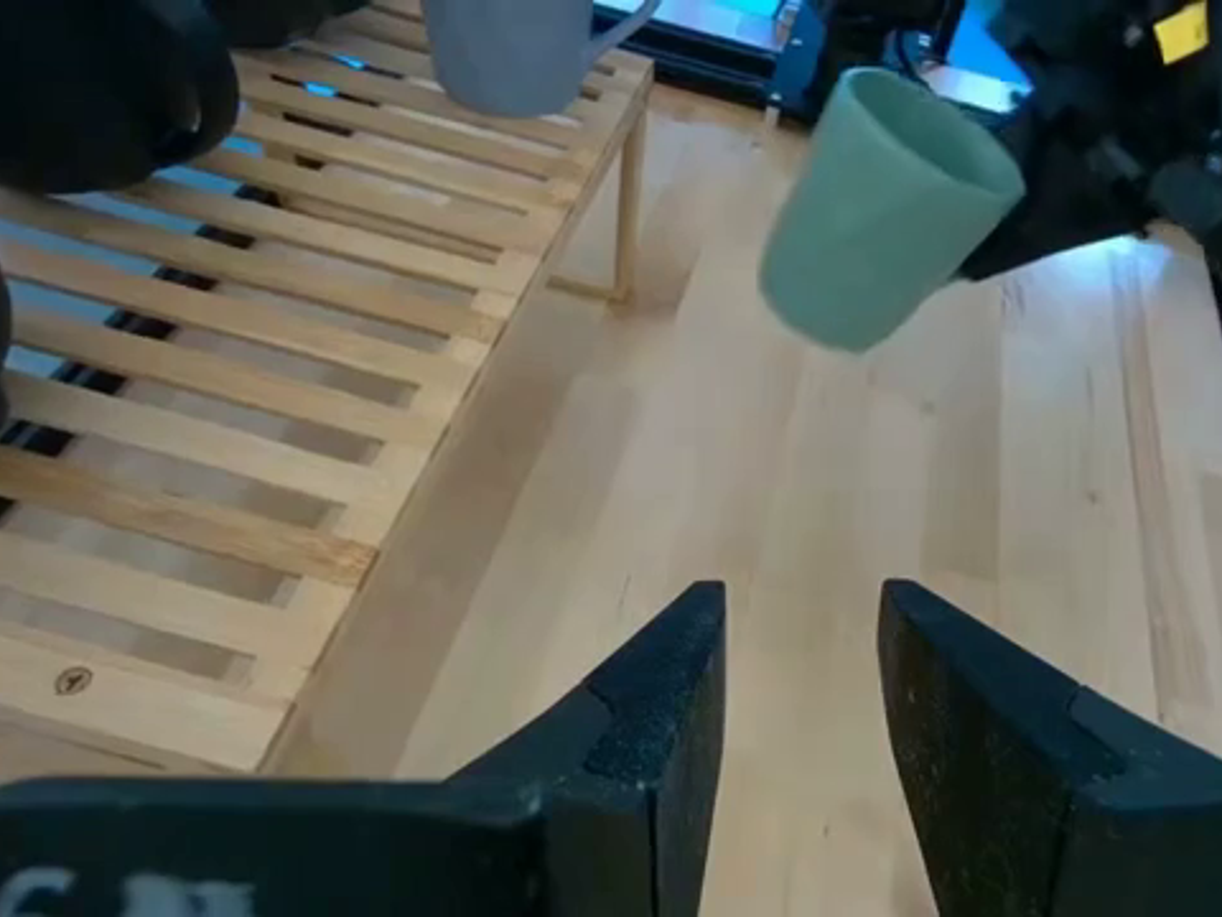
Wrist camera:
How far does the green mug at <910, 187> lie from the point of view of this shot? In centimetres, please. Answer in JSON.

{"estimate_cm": 33.8}

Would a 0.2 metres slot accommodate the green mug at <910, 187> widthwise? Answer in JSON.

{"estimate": true}

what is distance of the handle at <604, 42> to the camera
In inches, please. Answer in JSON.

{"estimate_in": 15.9}

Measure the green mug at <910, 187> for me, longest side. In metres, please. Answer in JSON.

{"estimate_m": 0.123}

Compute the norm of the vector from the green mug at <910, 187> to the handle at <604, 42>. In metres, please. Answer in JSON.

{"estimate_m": 0.178}

